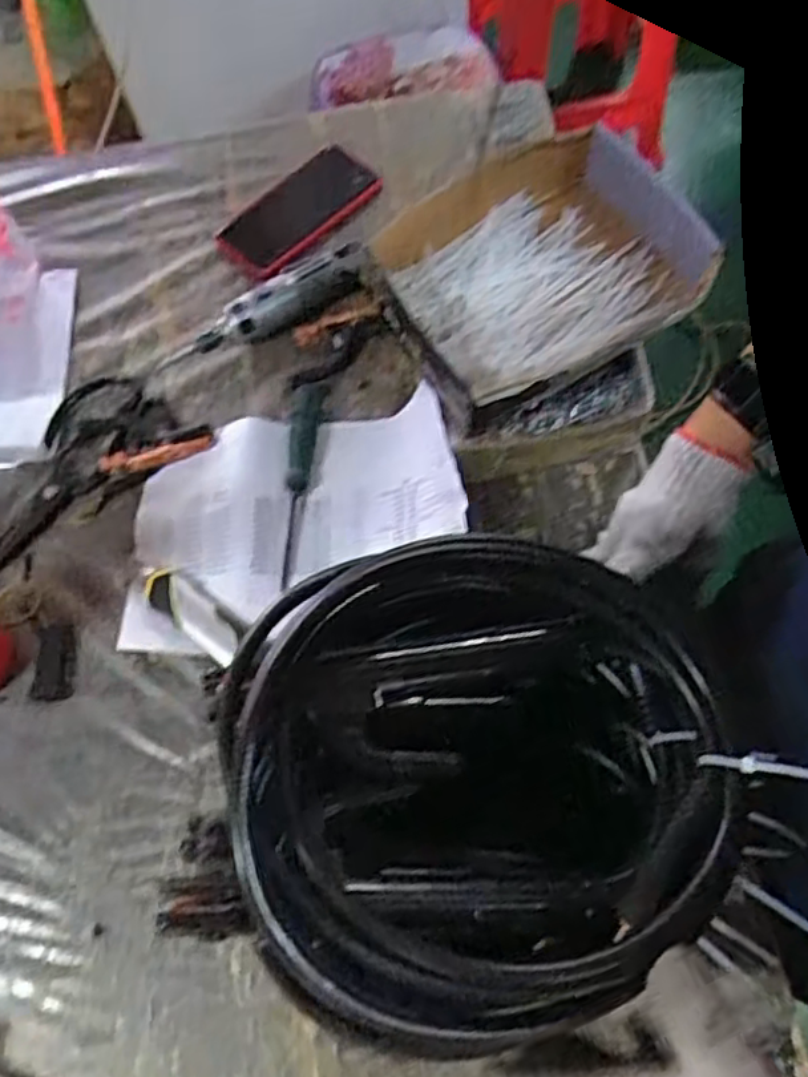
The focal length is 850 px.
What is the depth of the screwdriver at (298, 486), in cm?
74.5
